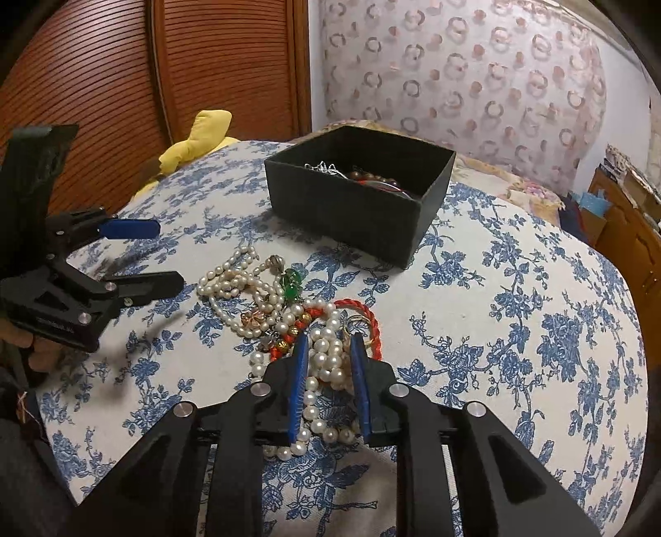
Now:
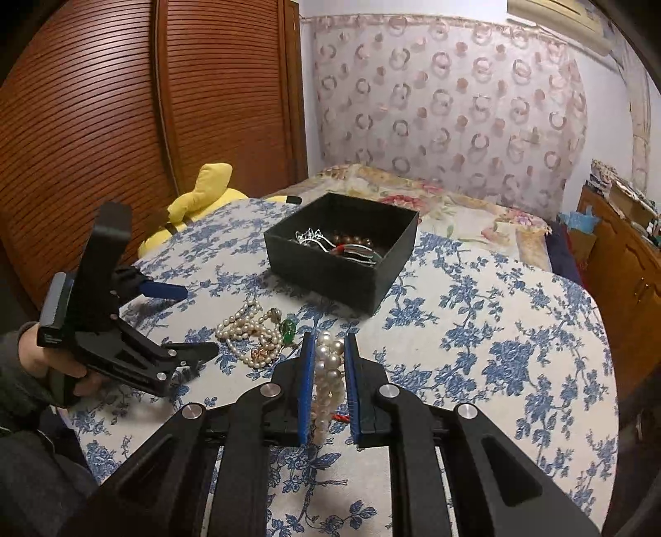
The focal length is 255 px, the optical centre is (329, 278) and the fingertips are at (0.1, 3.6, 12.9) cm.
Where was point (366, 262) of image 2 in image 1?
[400, 195]
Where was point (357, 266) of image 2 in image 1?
[390, 198]
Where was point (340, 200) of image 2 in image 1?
[358, 134]
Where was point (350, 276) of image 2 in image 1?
[379, 213]
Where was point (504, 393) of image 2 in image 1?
[559, 378]
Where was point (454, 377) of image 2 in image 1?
[508, 356]
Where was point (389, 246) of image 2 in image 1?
[429, 183]
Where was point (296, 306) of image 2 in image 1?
[304, 254]
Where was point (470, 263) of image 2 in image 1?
[508, 220]
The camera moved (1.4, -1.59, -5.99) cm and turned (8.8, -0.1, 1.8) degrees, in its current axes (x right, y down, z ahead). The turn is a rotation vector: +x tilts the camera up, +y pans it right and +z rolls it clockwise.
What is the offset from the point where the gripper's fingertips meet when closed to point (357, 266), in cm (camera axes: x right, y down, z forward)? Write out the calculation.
Same point in image 1: (390, 198)
Lens distortion: too large to triangulate
Depth ~ 20.7 cm
Right of the camera = (x - centre x) * depth / focal length = (357 - 329) * 20.7 / 255 = 2.3 cm
Down from the camera = (y - centre y) * depth / focal length = (266 - 278) * 20.7 / 255 = -1.0 cm
From the fingertips = (right, down, depth) - fingertips = (2.3, -1.0, 20.7) - (0.1, 3.6, 12.9) = (2.2, -4.6, 7.8) cm
Between the fingers? no
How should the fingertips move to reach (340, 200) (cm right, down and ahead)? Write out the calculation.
Same point in image 1: (358, 134)
Lens distortion: too large to triangulate
Depth ~ 32.6 cm
Right of the camera ~ 1.4 cm
Down from the camera ~ -10.3 cm
From the fingertips = (right, down, depth) - fingertips = (1.4, -10.3, 32.6) - (0.1, 3.6, 12.9) = (1.3, -13.9, 19.7) cm
Between the fingers? no
